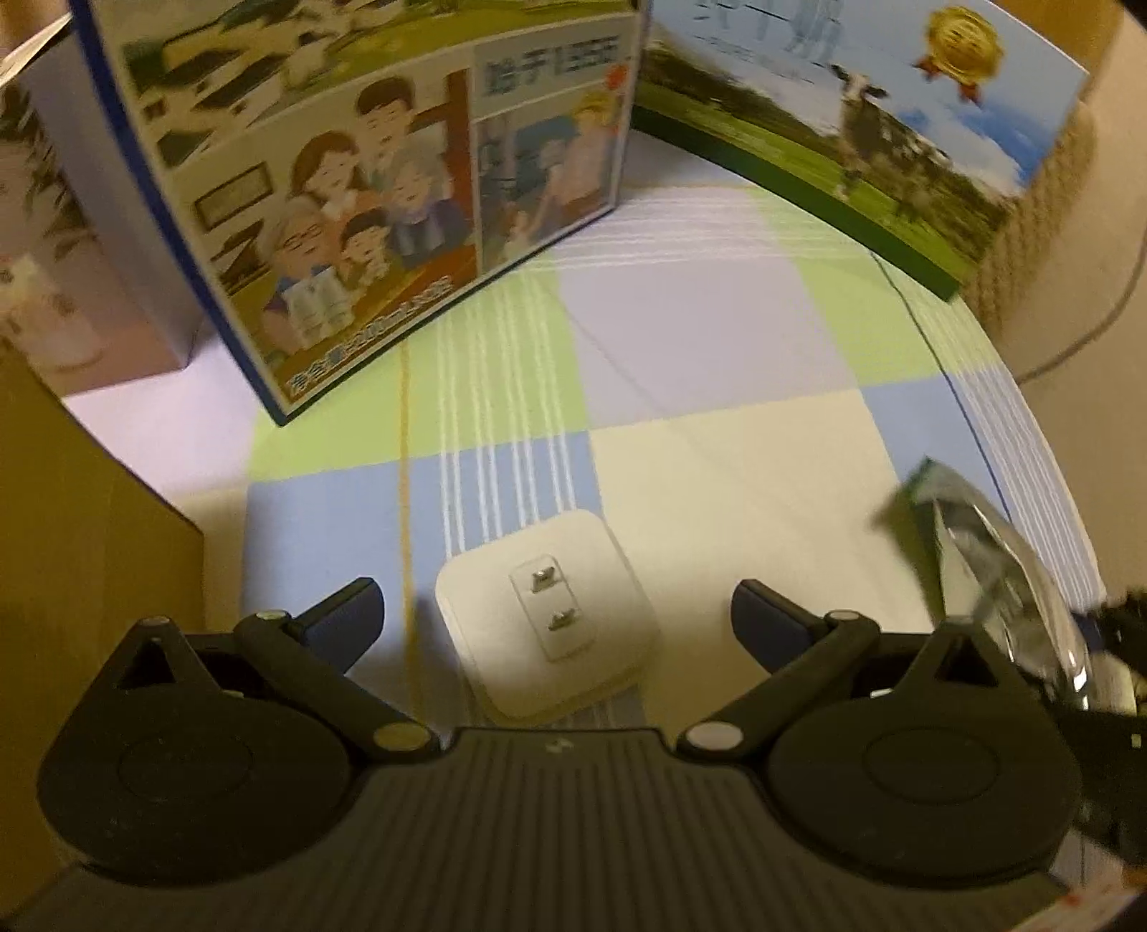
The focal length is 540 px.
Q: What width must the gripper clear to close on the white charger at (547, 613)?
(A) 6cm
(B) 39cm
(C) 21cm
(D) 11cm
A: (A)
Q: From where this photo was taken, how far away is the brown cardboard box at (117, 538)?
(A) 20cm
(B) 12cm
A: (B)
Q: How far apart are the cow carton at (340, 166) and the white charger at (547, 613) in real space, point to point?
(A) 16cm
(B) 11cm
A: (A)
